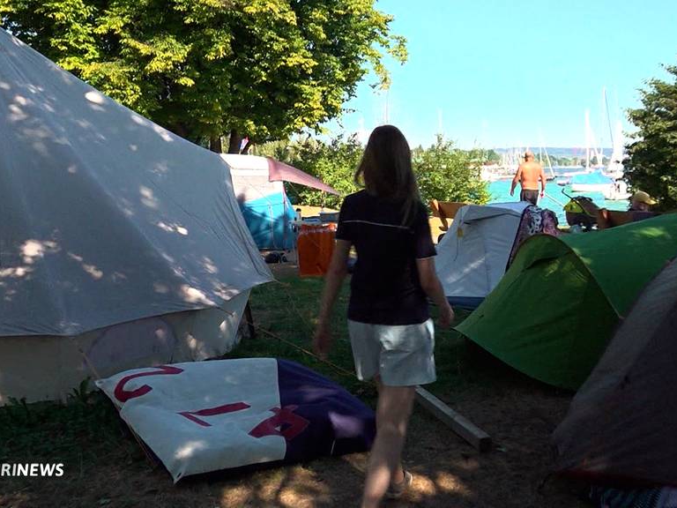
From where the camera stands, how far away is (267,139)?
23.5 meters

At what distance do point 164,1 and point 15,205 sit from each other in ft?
52.1

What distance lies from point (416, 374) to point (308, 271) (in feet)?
31.0

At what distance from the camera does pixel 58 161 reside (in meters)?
5.88

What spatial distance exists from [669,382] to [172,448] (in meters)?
2.75

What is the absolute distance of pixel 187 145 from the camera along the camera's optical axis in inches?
301

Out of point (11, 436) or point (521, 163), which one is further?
point (521, 163)

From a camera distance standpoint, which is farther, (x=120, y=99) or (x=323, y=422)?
(x=120, y=99)

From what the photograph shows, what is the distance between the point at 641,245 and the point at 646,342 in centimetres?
234

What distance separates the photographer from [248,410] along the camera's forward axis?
4.63 metres

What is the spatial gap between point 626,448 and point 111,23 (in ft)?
61.9

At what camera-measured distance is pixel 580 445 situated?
360cm

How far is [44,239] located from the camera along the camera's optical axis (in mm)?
5479

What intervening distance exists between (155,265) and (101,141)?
152cm

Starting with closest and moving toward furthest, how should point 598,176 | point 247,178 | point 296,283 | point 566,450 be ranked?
point 566,450 → point 296,283 → point 247,178 → point 598,176

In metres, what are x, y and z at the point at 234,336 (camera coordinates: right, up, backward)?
(-1.06, -0.84, -7.09)

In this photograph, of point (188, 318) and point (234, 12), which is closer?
point (188, 318)

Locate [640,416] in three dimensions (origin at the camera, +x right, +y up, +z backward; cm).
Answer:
(150, -81, -337)

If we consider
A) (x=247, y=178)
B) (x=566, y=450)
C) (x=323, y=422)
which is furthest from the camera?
(x=247, y=178)

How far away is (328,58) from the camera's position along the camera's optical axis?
2165 cm

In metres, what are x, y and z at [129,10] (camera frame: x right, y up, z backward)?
(-5.79, 6.75, -19.39)

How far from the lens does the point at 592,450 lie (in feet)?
11.5

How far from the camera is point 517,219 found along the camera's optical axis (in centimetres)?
924
